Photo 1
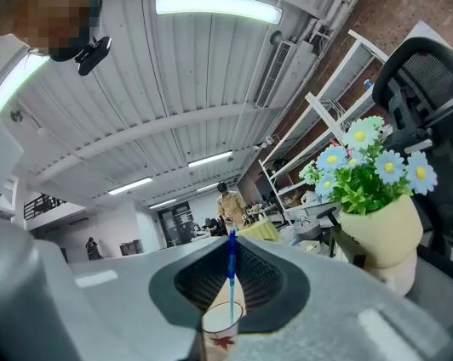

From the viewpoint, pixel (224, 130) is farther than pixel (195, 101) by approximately 101 centimetres.
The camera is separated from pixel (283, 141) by 215 centimetres.
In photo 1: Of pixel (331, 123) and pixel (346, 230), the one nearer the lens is pixel (346, 230).
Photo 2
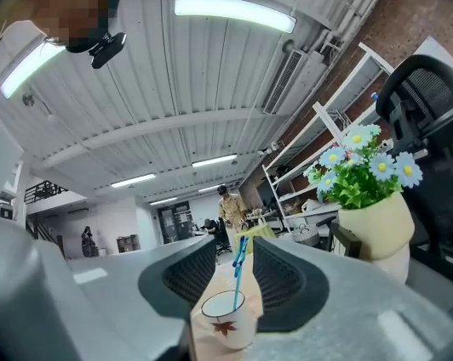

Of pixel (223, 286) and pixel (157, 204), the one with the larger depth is pixel (157, 204).
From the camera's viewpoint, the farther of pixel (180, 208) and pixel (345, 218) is pixel (180, 208).
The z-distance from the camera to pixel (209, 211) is 519 centimetres.
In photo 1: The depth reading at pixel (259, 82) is 189 centimetres.
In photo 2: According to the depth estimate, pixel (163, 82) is 140 centimetres from the camera.
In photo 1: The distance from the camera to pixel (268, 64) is 156 centimetres.
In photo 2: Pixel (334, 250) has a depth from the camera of 16 centimetres.
